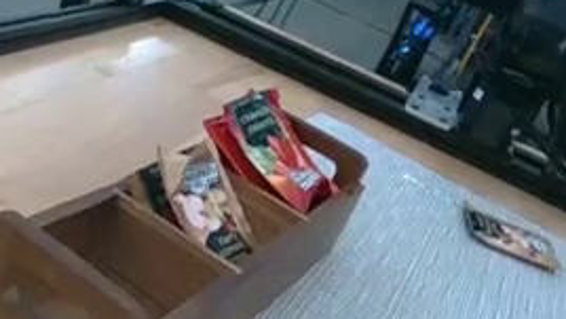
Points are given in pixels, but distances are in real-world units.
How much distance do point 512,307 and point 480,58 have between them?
1.039ft

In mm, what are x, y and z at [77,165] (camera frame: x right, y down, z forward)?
(-129, 3, 417)

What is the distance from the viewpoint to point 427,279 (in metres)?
0.47

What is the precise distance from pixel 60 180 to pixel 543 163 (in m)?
0.52

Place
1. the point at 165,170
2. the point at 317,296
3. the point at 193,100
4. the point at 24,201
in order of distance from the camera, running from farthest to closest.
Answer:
the point at 193,100 → the point at 317,296 → the point at 24,201 → the point at 165,170

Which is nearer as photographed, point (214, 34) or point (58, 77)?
point (58, 77)

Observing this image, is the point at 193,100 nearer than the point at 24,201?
No

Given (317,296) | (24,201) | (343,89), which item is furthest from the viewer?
(343,89)

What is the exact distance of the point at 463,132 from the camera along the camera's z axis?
73.0 centimetres

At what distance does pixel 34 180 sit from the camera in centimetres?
38.2

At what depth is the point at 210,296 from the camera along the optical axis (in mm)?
266

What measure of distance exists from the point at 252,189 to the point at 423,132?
0.40 metres

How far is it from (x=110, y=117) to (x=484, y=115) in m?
0.39

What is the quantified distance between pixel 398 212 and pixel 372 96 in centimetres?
22.6

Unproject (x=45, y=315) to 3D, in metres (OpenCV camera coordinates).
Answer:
(-0.087, 0.057, 0.238)

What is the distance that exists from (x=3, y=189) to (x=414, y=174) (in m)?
0.39

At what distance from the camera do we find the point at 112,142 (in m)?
0.47

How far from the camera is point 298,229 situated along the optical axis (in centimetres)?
34.4

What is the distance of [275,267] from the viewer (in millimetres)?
340

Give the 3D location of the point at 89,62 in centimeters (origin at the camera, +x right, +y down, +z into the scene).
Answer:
(-16.5, -8.3, 57.7)

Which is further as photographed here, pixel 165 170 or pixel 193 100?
pixel 193 100

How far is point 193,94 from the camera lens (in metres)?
0.60

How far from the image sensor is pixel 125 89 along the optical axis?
55.6 centimetres
